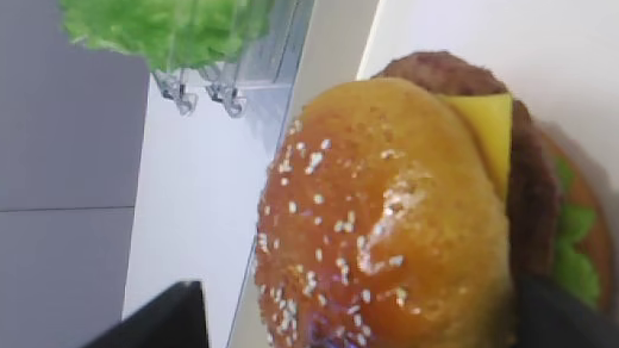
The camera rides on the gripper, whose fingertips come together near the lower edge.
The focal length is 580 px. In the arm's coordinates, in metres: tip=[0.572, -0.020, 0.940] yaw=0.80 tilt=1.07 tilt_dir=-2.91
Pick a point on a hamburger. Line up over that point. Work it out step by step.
Hamburger: pixel (387, 259)
Going straight down, the gripper lands at: (357, 342)
Error right in the image ≈ 0.012 m
Error up in the image ≈ 0.018 m
Image right, in the arm's axes = (cos(yaw), sin(yaw)) = (cos(0.80), sin(0.80)) = (0.697, 0.717)
Image up, in the arm's axes = (-sin(yaw), cos(yaw)) = (-0.717, 0.697)
Move = error right × image right + error up × image up = 0.012 × (0.697, 0.717) + 0.018 × (-0.717, 0.697) = (-0.005, 0.021) m
New position = tip + move = (0.572, -0.020) + (-0.005, 0.021) = (0.567, 0.001) m
Length of the move = √((-0.005)² + 0.021²) = 0.022 m
Lined up to begin with (within 0.02 m)? 0.022 ≥ 0.02, so no
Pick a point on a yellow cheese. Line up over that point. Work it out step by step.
Yellow cheese: pixel (491, 132)
Going straight down, the gripper lands at: (357, 342)
Error right in the image ≈ 0.017 m
Error up in the image ≈ 0.044 m
Image right, in the arm's axes = (cos(yaw), sin(yaw)) = (cos(0.80), sin(0.80)) = (0.697, 0.717)
Image up, in the arm's axes = (-sin(yaw), cos(yaw)) = (-0.717, 0.697)
Move = error right × image right + error up × image up = 0.017 × (0.697, 0.717) + 0.044 × (-0.717, 0.697) = (-0.020, 0.043) m
New position = tip + move = (0.572, -0.020) + (-0.020, 0.043) = (0.552, 0.023) m
Length of the move = √((-0.020)² + 0.043²) = 0.047 m
Lined up to begin with (within 0.02 m)? 0.047 ≥ 0.02, so no
